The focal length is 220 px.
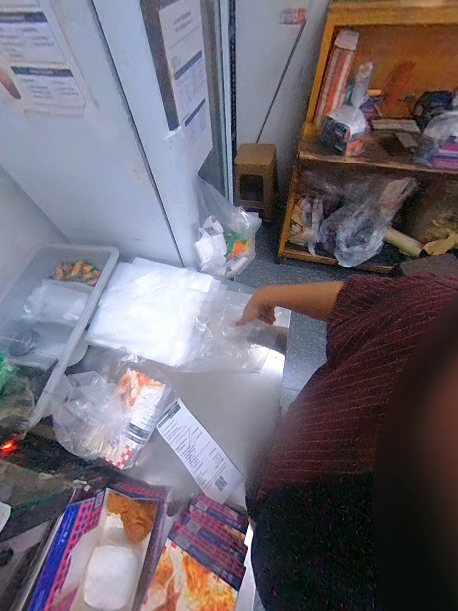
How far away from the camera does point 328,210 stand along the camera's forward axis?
1575 mm

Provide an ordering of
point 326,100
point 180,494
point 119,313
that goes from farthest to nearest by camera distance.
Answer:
point 326,100, point 119,313, point 180,494

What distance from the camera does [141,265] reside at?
0.70 meters

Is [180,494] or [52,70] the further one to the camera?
[180,494]

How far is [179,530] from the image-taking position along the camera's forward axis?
13.29 inches

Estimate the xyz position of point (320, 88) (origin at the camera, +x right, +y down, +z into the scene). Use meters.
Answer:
(0.457, -1.084, 1.099)

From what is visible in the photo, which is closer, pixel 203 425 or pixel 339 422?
pixel 339 422

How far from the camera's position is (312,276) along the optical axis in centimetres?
170.7

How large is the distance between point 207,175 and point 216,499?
3.595 feet

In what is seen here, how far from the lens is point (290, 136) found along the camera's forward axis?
4.779ft

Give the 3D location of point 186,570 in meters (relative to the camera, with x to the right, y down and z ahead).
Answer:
(-0.055, 0.349, 0.289)

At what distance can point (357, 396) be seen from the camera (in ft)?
1.41

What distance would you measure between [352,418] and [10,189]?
39.97 inches

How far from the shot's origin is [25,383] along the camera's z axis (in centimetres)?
48.8

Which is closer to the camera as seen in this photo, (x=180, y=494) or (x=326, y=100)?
(x=180, y=494)

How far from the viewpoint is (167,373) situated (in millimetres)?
562

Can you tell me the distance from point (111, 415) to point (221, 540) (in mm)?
285

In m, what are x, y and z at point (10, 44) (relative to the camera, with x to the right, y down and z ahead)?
(-0.346, -0.414, 0.349)

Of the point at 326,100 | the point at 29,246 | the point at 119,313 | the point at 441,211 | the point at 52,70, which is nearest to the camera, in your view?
the point at 52,70

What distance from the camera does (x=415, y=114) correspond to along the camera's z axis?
119.2cm

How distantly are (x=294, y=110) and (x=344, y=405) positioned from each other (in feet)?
5.20

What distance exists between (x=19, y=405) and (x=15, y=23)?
65.8 cm

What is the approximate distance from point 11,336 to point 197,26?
2.886 feet
